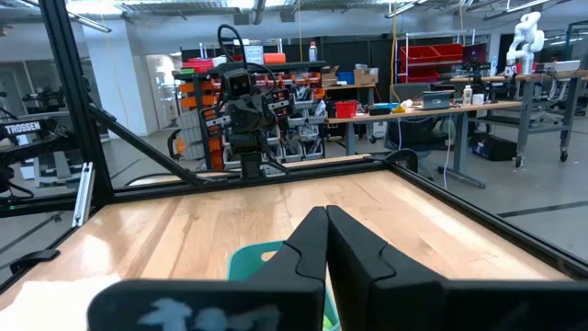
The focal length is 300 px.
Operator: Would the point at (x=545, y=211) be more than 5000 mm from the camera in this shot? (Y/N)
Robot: N
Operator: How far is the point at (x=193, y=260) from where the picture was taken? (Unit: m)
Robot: Estimated at 0.454 m.
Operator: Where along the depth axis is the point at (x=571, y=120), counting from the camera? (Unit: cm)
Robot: Somewhere near 326.3 cm.
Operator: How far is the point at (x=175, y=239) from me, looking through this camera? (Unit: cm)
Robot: Around 52.2 cm.
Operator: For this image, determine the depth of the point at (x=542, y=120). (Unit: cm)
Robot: Somewhere near 367.1 cm.
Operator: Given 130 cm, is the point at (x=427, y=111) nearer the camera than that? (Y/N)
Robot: N
